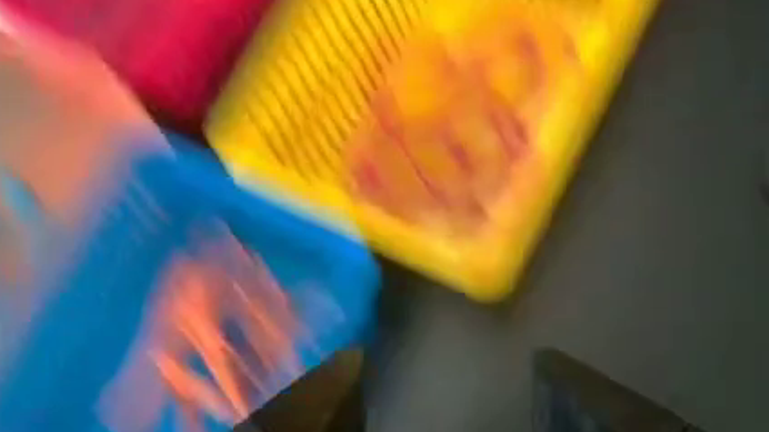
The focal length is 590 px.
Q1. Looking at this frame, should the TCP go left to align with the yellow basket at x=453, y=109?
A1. No

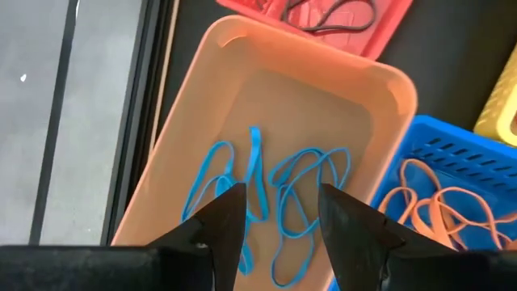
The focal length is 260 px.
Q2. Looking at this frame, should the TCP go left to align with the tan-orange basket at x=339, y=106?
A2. No

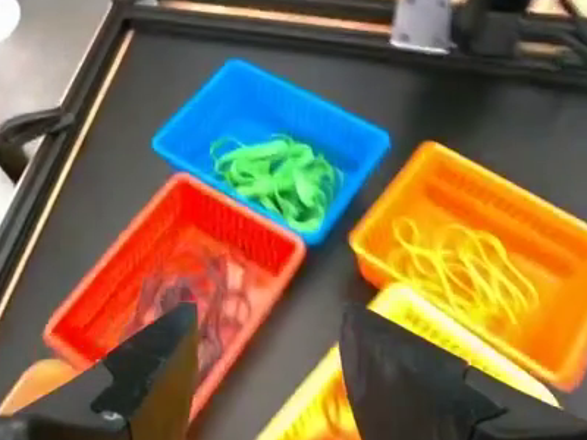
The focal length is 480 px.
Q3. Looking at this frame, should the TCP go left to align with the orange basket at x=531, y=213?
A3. No

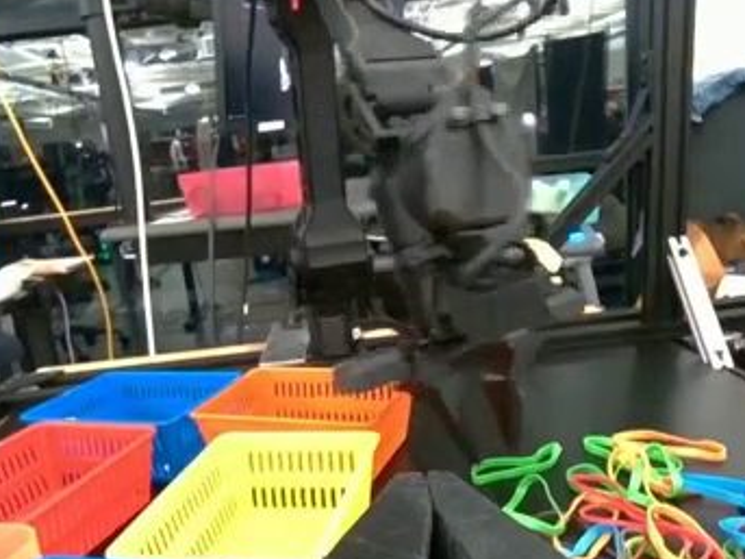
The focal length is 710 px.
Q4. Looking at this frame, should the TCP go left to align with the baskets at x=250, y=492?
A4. Yes

